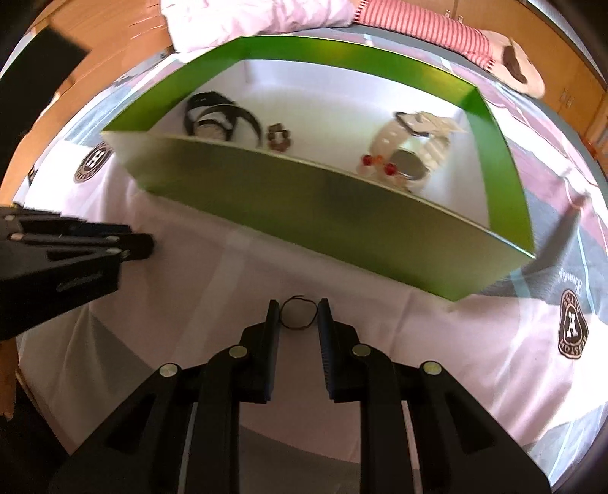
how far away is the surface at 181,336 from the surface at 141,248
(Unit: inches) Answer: 2.6 in
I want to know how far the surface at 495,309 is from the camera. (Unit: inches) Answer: 4.6 in
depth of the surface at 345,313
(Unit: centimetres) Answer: 13.0 cm
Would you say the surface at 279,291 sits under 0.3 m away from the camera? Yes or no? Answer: yes
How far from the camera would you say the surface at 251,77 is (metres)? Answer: 0.246 m
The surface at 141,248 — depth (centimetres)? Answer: 13.5 cm
